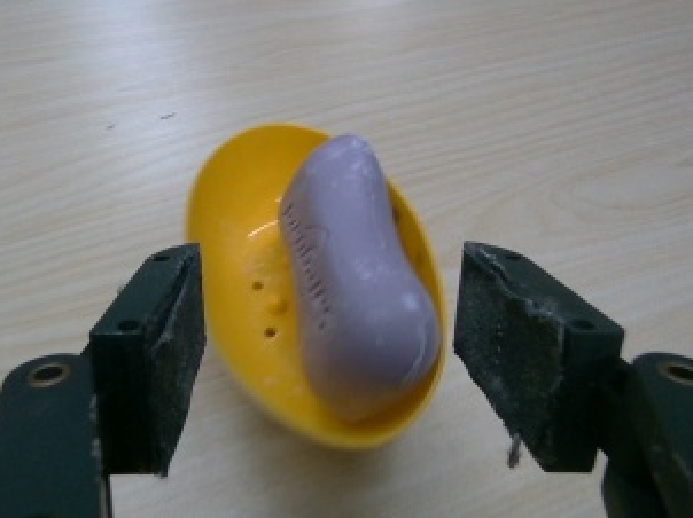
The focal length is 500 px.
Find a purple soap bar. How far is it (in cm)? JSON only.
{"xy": [356, 278], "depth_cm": 13.2}
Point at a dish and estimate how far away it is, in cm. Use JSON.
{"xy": [248, 278], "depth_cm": 18.6}
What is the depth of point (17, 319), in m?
0.202
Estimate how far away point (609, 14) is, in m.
0.384
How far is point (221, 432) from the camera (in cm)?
17.6
